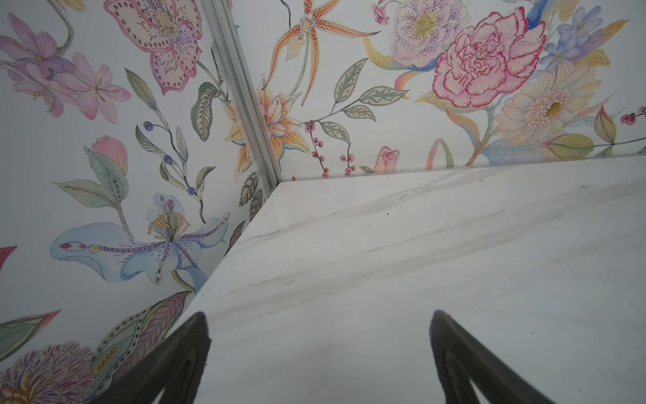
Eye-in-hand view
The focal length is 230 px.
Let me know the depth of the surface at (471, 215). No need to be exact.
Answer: approx. 31 cm
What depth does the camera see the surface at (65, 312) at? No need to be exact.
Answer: approx. 23 cm
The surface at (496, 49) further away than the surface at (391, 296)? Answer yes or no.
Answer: yes
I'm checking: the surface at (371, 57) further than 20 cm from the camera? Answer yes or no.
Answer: yes
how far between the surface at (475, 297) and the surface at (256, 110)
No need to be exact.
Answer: approx. 48 cm
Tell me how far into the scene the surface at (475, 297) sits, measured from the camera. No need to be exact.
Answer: approx. 22 cm
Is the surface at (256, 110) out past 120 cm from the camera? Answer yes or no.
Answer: no
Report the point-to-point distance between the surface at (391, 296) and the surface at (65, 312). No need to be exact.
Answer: approx. 33 cm
